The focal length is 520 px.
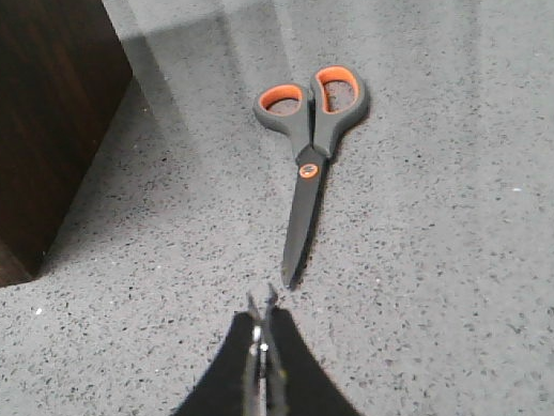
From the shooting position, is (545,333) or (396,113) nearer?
(545,333)

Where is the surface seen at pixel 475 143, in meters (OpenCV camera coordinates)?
(0.111, -0.036, 0.297)

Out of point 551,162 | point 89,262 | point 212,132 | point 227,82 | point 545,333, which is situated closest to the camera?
point 545,333

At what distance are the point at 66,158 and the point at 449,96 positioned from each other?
0.25 meters

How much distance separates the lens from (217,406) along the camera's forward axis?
76 mm

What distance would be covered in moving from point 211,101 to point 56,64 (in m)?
0.12

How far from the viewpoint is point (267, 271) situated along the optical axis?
0.854ft

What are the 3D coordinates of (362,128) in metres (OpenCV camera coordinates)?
(0.054, -0.050, 0.334)

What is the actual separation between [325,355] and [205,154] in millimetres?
181

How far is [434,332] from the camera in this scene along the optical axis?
8.44 inches

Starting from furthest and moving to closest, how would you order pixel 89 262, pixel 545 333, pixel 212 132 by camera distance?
pixel 212 132, pixel 89 262, pixel 545 333

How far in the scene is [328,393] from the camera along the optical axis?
0.08 m

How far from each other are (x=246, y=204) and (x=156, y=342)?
9.7cm

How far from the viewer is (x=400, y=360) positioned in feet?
0.68

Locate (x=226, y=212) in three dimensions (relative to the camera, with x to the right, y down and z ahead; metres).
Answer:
(-0.030, 0.002, 0.302)

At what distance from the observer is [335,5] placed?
49.7 cm

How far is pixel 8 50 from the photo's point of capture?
30.0 centimetres

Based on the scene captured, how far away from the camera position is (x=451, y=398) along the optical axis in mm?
193

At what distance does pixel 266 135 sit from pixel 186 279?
0.13 m

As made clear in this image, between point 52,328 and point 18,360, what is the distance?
2.1 cm

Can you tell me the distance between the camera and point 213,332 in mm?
240

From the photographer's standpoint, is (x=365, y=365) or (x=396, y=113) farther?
(x=396, y=113)
